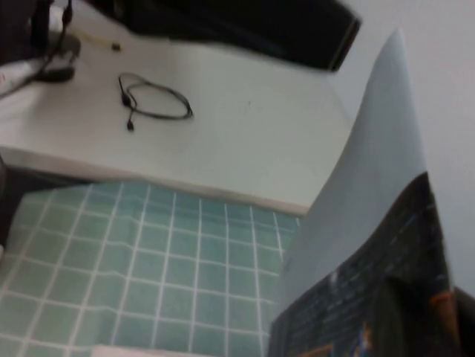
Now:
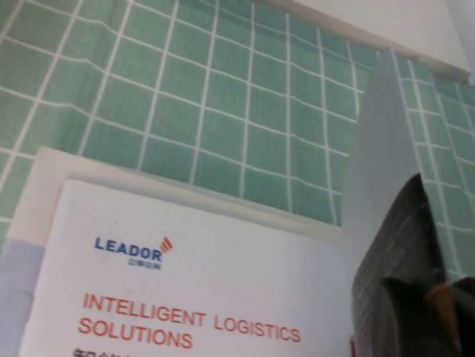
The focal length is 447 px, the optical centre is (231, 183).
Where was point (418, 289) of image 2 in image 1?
on the gripper
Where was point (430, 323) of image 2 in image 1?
on the gripper
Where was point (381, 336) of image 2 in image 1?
on the gripper
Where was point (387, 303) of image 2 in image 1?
on the gripper
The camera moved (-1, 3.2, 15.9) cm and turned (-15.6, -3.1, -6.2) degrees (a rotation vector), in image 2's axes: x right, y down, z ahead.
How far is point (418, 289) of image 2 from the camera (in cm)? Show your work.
Match in image 1: it moves with the camera, so can't triangulate
Depth ≈ 10.3 cm
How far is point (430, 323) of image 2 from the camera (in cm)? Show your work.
Match in image 1: it moves with the camera, so can't triangulate
Depth ≈ 9.0 cm
